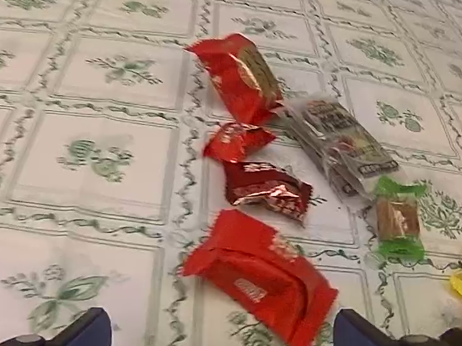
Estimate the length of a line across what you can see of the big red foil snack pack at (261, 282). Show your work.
Actual size ≈ 3.3 cm
Endpoints: (244, 309), (286, 246)
Size in the image = √((286 − 244)² + (309 − 246)²) = 76 px
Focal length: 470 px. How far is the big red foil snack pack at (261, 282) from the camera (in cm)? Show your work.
Depth = focal length × actual size ÷ size in the image = 470 × 3.3 ÷ 76 = 20.4 cm
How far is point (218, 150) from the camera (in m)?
0.247
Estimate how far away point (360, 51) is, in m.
0.365
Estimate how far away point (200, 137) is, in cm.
26.6
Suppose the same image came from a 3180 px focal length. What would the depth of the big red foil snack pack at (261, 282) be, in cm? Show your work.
Depth = focal length × actual size ÷ size in the image = 3180 × 3.3 ÷ 76 = 138.1 cm
